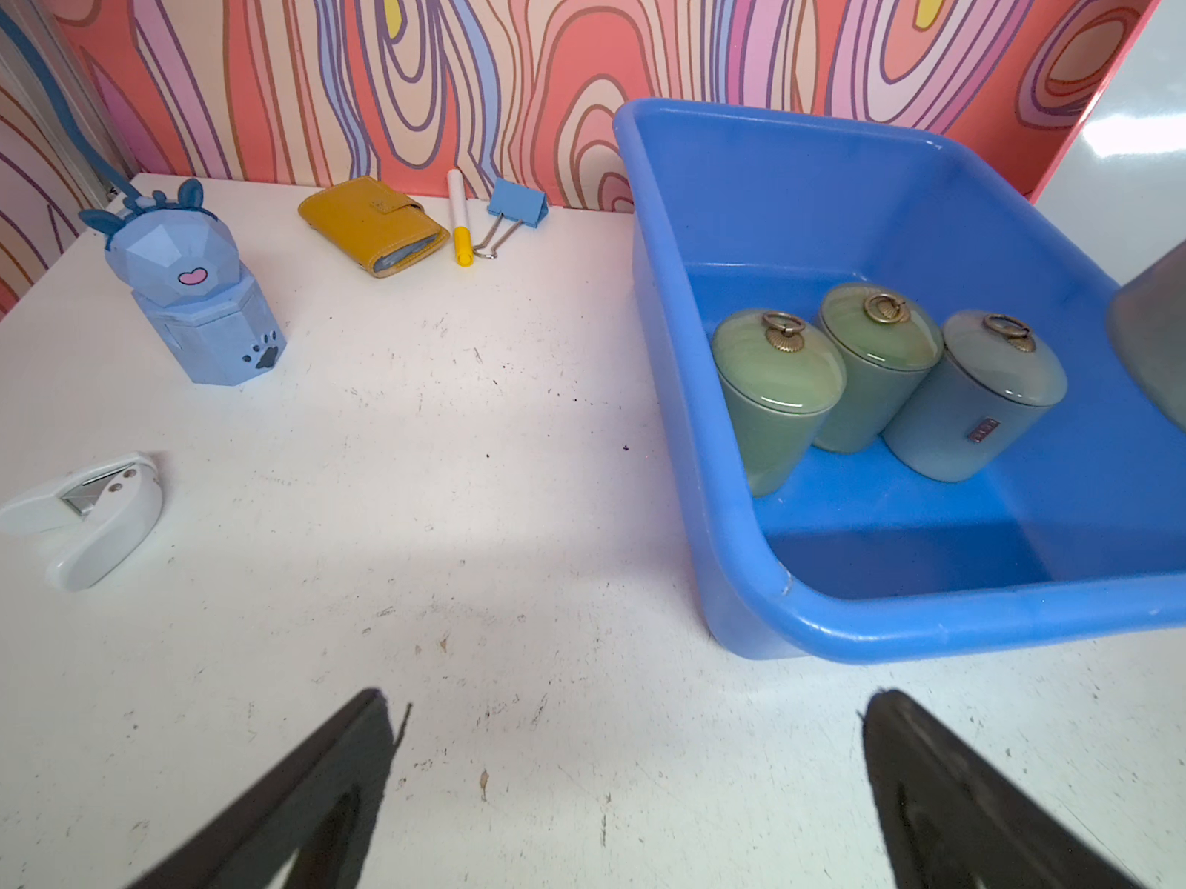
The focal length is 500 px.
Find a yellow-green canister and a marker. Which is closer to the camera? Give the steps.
Yellow-green canister: pixel (883, 331), depth: about 30.5 cm
Marker: pixel (454, 177), depth: about 49.0 cm
Depths: 30.5 < 49.0
Answer: yellow-green canister
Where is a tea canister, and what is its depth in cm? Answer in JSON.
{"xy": [997, 381], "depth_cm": 30.0}
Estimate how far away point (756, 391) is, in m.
0.268
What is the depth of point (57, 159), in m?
0.425
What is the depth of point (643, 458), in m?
0.339
